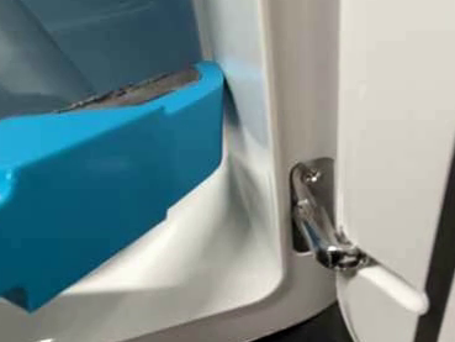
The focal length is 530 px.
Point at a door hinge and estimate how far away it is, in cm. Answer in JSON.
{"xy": [316, 236], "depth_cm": 14.2}
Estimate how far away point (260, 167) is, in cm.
15.4
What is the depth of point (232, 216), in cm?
19.3
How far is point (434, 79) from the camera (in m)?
0.092
